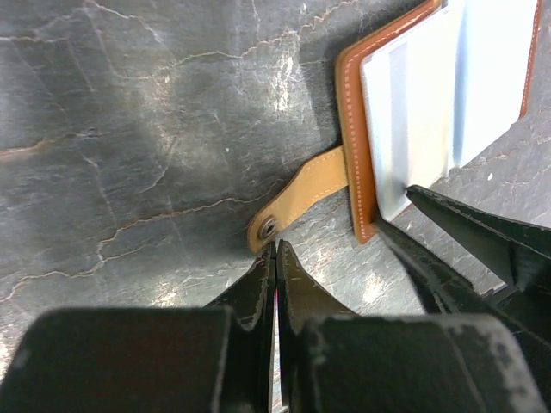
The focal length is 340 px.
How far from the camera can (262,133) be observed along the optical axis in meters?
0.12

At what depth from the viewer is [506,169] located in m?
0.27

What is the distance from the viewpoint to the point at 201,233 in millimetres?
127

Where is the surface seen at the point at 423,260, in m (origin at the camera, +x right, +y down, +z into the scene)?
(0.062, 0.023, 0.147)

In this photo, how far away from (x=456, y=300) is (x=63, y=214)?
0.457 feet

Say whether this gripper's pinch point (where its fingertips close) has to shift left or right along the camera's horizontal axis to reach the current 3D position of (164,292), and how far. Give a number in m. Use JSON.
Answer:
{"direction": "left", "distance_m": 0.042}

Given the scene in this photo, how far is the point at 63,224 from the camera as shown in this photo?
0.322 feet

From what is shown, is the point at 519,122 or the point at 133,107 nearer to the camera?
the point at 133,107

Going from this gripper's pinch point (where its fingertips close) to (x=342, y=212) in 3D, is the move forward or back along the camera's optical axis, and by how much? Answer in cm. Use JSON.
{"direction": "forward", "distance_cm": 2.2}

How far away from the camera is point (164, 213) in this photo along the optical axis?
115mm

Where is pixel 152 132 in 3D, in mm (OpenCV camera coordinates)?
(-39, -23, 102)

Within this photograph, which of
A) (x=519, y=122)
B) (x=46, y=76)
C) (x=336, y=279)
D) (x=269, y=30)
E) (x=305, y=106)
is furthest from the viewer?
(x=519, y=122)

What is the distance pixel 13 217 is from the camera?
0.09 metres

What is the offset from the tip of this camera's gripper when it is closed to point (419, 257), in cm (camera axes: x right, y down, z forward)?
(6.4, 0.3, 0.0)

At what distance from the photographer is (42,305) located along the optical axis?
104 millimetres

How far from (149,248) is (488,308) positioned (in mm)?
125

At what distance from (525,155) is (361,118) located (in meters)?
0.23

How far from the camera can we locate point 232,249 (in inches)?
5.48

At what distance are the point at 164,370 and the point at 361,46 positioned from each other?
5.10 inches

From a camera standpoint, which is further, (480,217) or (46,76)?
(480,217)

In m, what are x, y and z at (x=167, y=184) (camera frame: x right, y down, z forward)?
(-0.038, -0.008, 0.112)

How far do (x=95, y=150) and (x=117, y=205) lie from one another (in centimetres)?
1.8

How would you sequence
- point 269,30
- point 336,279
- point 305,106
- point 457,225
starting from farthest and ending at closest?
point 336,279, point 457,225, point 305,106, point 269,30

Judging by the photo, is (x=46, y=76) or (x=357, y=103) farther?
(x=357, y=103)

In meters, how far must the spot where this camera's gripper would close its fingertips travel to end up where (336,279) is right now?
0.06

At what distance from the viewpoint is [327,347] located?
0.103 ft
